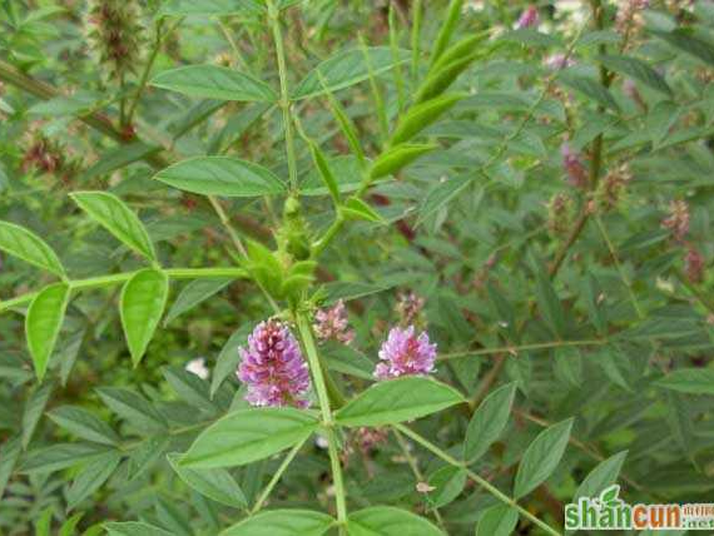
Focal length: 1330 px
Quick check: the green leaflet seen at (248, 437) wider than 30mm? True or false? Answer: False.
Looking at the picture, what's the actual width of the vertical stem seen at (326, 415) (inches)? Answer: 0.1
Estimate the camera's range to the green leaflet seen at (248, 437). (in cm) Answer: 40.8
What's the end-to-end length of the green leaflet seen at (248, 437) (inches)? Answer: 1.8
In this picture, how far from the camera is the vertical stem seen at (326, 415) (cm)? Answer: 42.3
